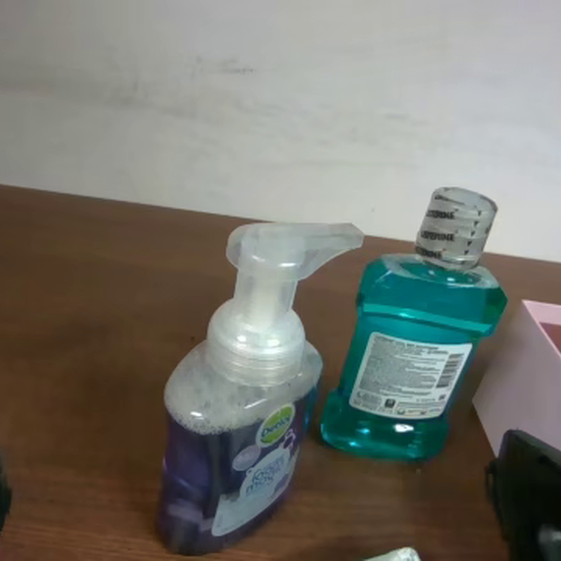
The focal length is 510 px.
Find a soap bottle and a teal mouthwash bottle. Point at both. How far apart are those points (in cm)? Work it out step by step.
Soap bottle: pixel (240, 396), depth ≈ 20.5 cm
Teal mouthwash bottle: pixel (430, 298), depth ≈ 25.6 cm
Offset across the image ≈ 10.2 cm
Depth offset = 25.6 - 20.5 = 5.1 cm
Distance = √(offset across the image² + depth offset²) = √(10.2² + 5.1²) = 11.4 cm
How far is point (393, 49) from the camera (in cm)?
52.1
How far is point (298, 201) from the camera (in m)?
0.61
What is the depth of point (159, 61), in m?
0.54
